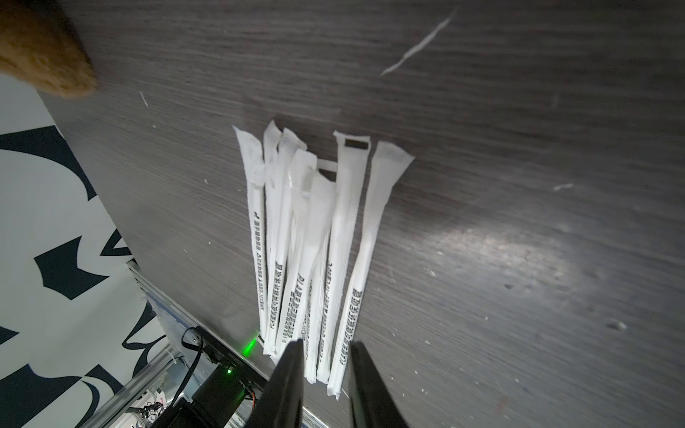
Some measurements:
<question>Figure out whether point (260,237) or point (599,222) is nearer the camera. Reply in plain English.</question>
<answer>Looking at point (599,222) and point (260,237), the camera sits closer to point (599,222).</answer>
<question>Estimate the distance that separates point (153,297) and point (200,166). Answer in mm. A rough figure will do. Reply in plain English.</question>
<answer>The actual distance between point (153,297) and point (200,166) is close to 474 mm.</answer>
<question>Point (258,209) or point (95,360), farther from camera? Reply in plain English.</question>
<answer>Of point (258,209) and point (95,360), the more distant from the viewpoint is point (95,360).</answer>
